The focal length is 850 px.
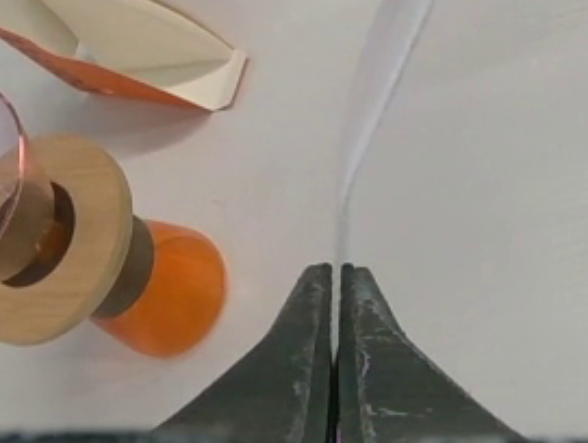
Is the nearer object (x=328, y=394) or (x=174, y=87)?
(x=328, y=394)

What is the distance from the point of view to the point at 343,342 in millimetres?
109

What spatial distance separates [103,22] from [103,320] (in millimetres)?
226

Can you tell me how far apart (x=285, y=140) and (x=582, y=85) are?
20.4cm

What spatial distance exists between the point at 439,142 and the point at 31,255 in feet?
0.839

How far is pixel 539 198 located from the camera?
0.498 meters

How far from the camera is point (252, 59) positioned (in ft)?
2.064

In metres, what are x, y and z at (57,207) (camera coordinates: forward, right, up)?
(0.475, -0.129, 0.008)

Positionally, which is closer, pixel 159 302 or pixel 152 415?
pixel 159 302

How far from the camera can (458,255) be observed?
1.674ft

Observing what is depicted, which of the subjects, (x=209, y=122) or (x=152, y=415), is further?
(x=209, y=122)

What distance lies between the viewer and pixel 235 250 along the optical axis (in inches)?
22.94

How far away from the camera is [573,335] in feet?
1.527

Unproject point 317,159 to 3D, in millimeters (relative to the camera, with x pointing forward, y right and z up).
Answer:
(576, 17, 42)

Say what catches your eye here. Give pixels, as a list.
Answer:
- orange glass beaker (168, 287)
- brown ring (48, 239)

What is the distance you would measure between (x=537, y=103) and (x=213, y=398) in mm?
464

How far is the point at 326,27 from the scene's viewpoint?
60.8 centimetres

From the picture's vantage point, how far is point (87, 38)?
0.655m
